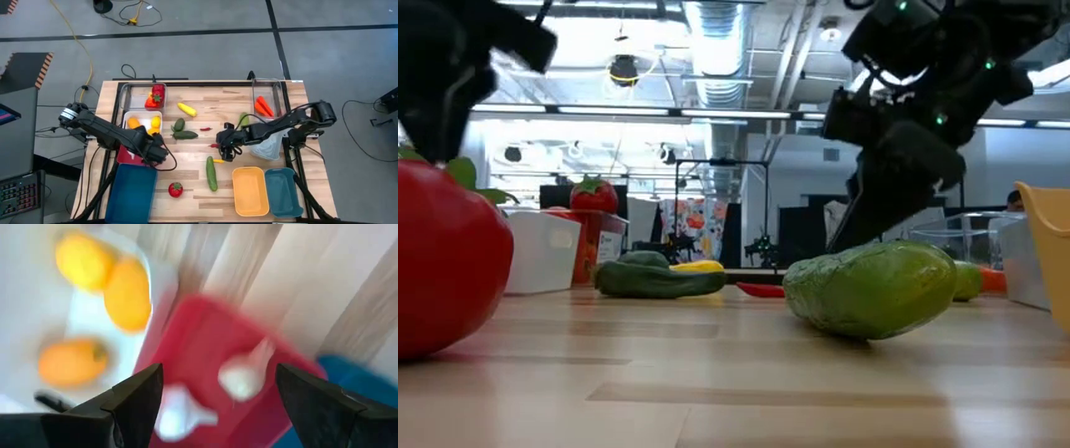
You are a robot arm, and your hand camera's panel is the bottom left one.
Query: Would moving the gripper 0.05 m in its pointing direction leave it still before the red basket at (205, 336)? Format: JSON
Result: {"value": true}
